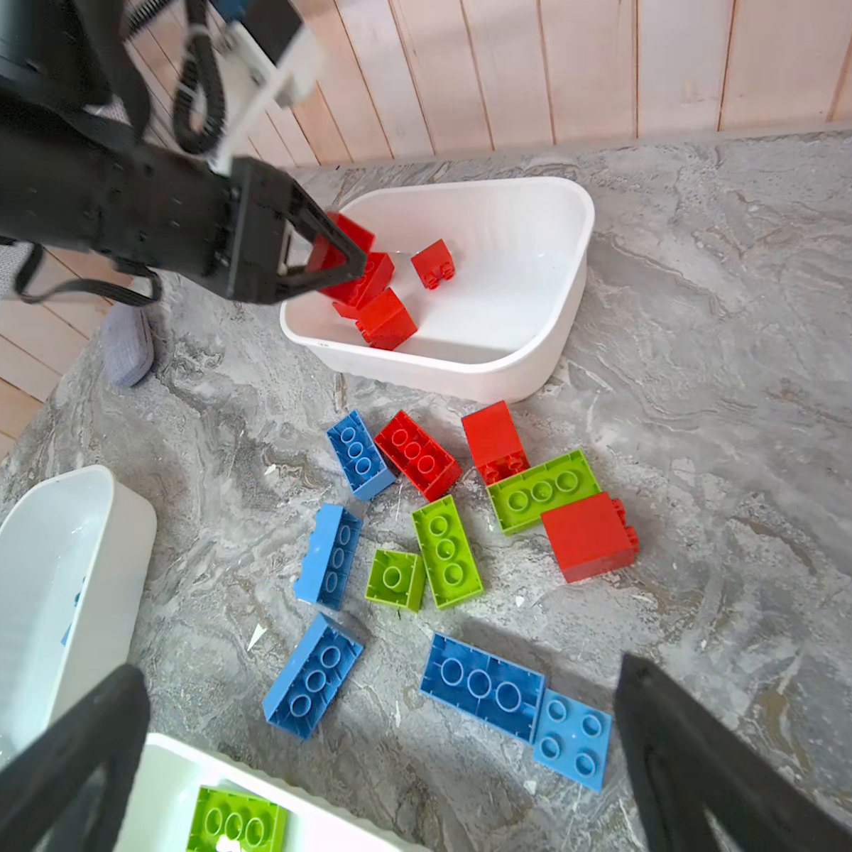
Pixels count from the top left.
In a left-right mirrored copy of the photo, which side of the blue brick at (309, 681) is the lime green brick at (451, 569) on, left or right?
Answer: left
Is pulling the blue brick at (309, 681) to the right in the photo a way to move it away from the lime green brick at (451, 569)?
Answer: no
